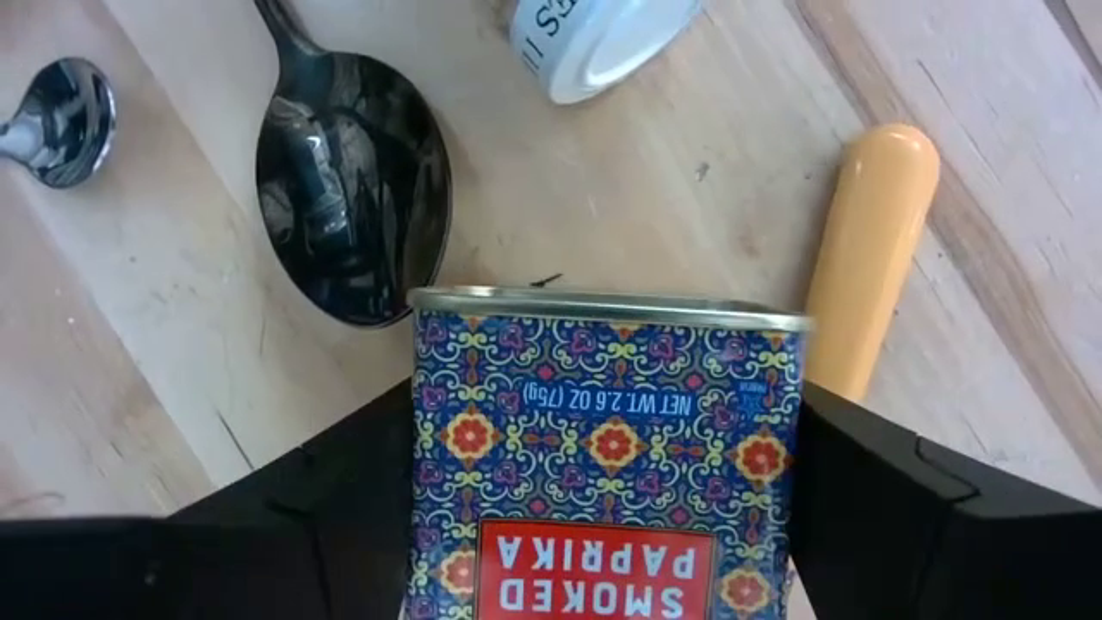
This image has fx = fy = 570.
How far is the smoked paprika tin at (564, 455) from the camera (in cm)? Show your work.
True size ≈ 5.6 cm
Opposite edges: (414, 453), (791, 459)
Apparent size = √((791 − 414)² + (459 − 453)²) = 377 px
Depth = focal length × true size ÷ apparent size = 570 × 5.6 ÷ 377 = 8.5 cm
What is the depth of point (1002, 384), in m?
0.123
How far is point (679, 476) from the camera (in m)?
0.082
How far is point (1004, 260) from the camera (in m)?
0.121
